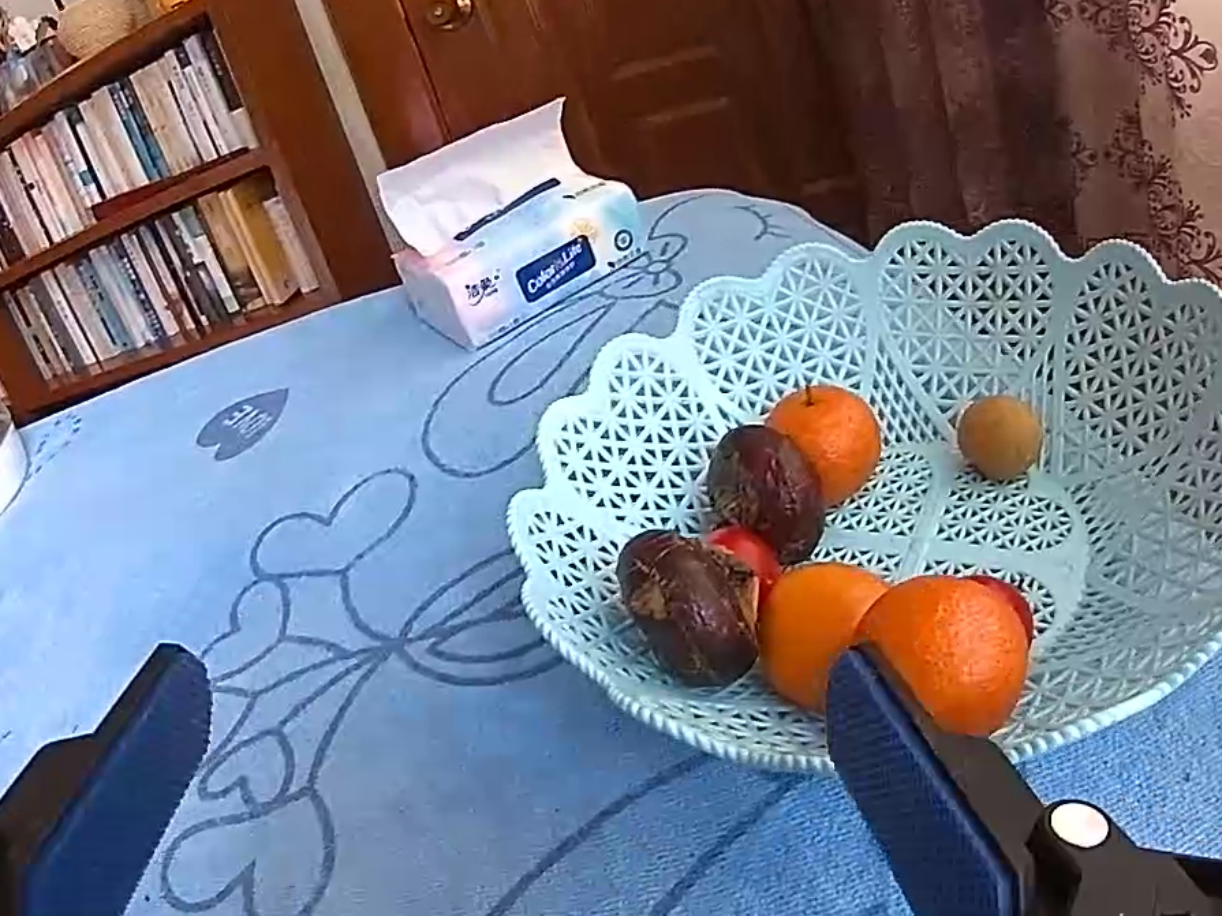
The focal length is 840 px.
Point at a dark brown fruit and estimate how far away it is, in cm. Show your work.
Position in the image: (690, 594)
Endpoints: (685, 681), (689, 537)
Size in pixels = √((689 - 685)² + (681 - 537)²) = 144 px
Real size ≈ 3.3 cm
Distance from the camera = focal length · real size / size in pixels = 840 · 3.3 / 144 = 19.2 cm
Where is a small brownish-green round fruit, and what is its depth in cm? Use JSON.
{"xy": [1000, 434], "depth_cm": 22.4}
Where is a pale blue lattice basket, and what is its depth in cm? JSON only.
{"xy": [1151, 513], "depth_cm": 18.2}
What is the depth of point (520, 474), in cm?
33.6
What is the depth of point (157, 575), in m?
0.365
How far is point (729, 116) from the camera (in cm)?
125.9
